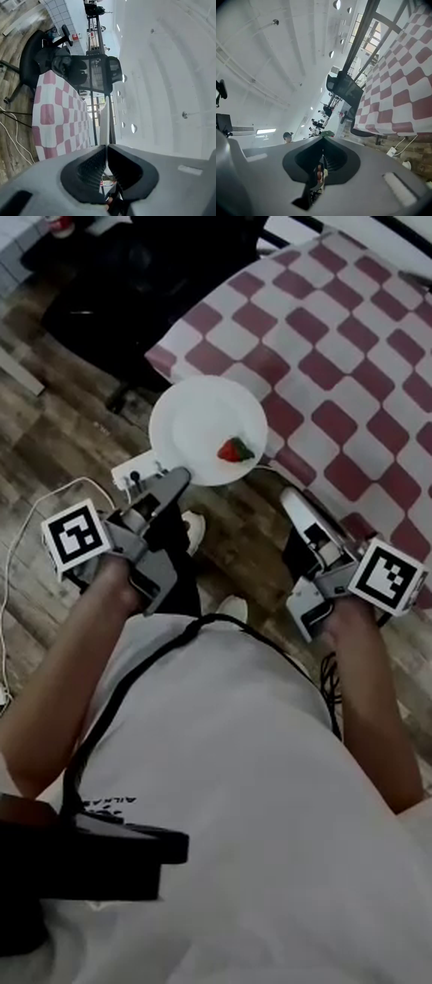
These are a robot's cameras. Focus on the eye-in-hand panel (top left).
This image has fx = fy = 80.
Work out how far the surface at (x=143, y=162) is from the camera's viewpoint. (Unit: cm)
6.2
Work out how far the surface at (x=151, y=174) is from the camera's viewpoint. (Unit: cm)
4.6
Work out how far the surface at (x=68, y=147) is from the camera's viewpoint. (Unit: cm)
40.0
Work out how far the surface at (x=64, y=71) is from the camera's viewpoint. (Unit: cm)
64.8
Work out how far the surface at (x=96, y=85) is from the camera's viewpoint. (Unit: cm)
89.4
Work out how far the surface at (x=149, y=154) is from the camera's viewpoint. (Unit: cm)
7.4
